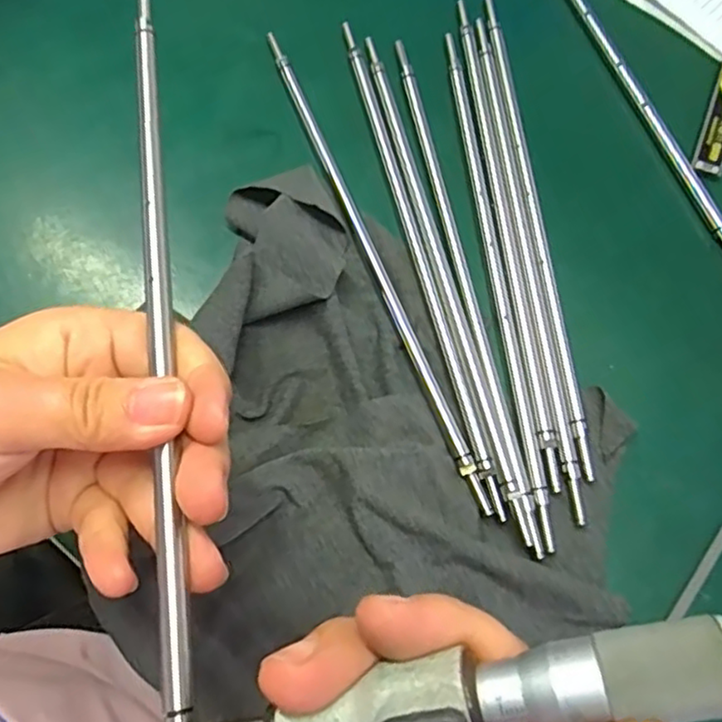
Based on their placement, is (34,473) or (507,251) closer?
(34,473)

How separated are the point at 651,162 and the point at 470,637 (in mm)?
292

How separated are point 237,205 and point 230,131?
1.97 inches

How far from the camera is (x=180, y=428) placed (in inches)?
7.10

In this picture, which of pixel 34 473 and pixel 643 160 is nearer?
pixel 34 473

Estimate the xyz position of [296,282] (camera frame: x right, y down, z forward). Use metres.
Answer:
(-0.030, -0.036, 0.303)

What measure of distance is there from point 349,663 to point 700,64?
38.2cm

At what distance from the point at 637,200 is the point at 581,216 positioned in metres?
0.032

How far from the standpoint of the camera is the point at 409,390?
11.87 inches

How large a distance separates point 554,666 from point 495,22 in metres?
0.351

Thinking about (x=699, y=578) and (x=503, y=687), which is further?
(x=699, y=578)

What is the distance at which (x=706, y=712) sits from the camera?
125 mm

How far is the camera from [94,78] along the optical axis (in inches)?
14.14

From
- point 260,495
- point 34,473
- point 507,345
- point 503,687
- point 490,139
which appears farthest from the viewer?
point 490,139

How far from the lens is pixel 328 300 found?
0.303m

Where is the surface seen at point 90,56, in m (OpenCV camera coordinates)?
(-0.149, -0.168, 0.363)

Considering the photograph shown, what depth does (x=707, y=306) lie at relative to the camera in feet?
1.071

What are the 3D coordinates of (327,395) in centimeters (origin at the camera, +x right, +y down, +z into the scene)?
(-1.6, 1.6, 30.5)

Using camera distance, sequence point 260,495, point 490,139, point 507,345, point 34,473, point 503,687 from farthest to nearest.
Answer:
point 490,139
point 507,345
point 260,495
point 34,473
point 503,687

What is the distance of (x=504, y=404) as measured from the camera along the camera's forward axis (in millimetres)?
301

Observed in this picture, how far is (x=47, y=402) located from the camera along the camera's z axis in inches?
6.83

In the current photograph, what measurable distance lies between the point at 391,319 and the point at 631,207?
14.3 cm

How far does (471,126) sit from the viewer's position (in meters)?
0.350
